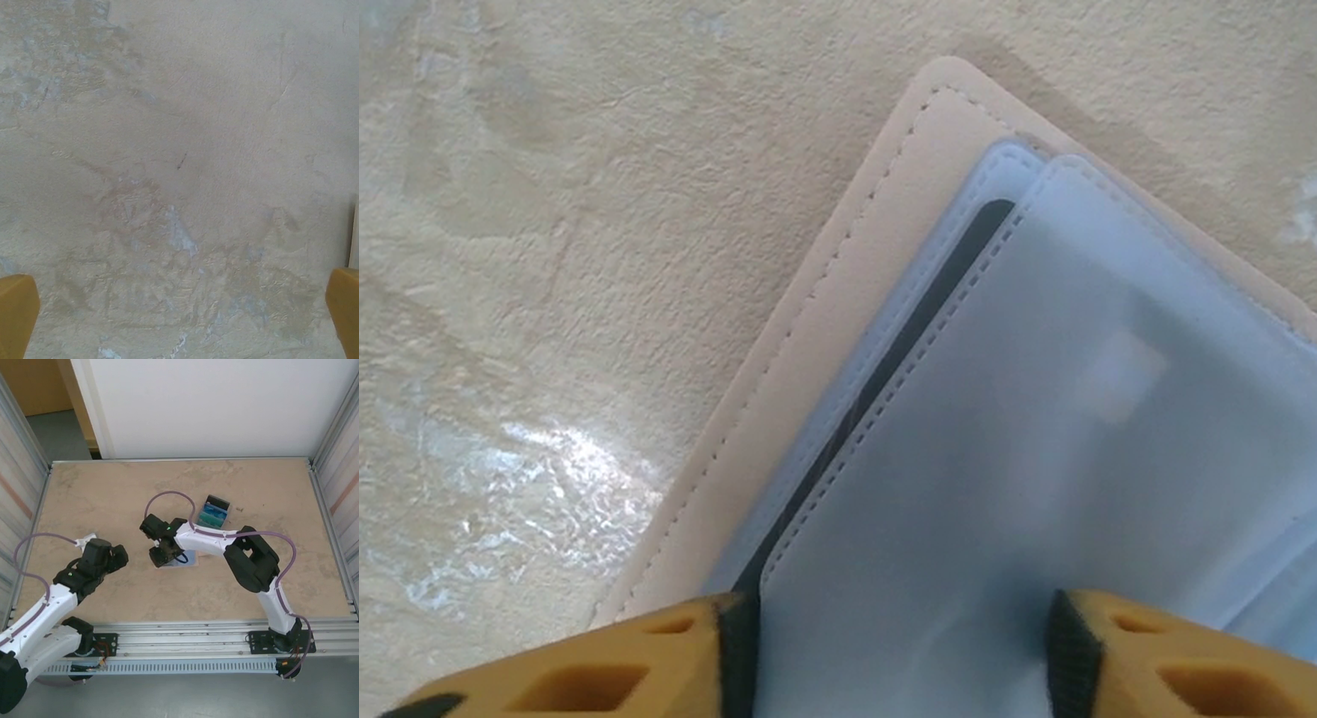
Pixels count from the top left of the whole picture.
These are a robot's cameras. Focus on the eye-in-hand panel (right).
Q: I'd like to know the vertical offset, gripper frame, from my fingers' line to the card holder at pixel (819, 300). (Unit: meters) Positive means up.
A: 0.040
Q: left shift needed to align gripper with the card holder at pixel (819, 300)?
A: yes
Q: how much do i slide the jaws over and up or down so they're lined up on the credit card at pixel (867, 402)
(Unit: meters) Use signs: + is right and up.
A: [-0.005, 0.028]
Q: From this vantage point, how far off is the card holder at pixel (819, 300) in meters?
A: 0.095
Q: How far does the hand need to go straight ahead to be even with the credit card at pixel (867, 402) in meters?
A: 0.014
